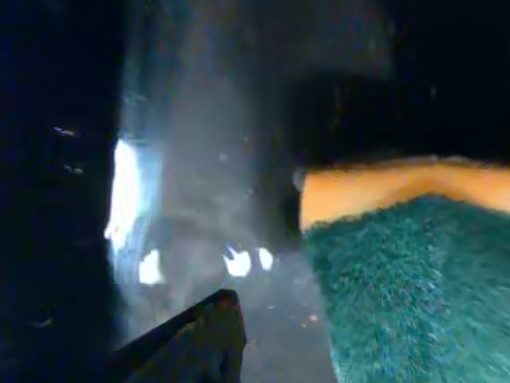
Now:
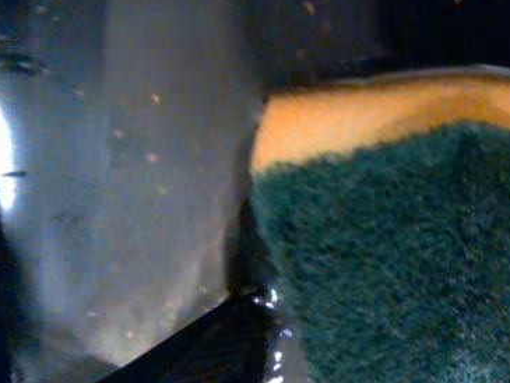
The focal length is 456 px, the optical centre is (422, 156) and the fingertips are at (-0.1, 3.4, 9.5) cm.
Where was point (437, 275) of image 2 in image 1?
[414, 291]
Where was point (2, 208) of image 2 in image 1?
[112, 239]
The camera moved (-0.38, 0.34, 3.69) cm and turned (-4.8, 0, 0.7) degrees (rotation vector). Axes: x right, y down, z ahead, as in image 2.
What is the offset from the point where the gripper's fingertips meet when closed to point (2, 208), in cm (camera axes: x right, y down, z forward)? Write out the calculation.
Same point in image 1: (112, 239)
Lens distortion: small
Without the rotation = (112, 239) rotated by (4.8, 0, -0.7) degrees = (116, 204)
Shift in x = 116 - 2 = 114 px
Pixels from centre = 116 - 422 = -306 px
Depth = (focal length * move right - pixels from centre * move ahead) / shift = (456 * (-0.38) - (-306) * 3.69) / 114 = (-173.28 - (-1129.14)) / 114 = 955.86 / 114 = 8.4 cm
Right of the camera ~ -7.9 cm
Down from the camera ~ 1.0 cm
From the fingertips = (right, down, depth) - fingertips = (-7.9, 1.0, 8.4) - (-0.1, 3.4, 9.5) = (-7.8, -2.4, -1.1) cm
Between the fingers? no
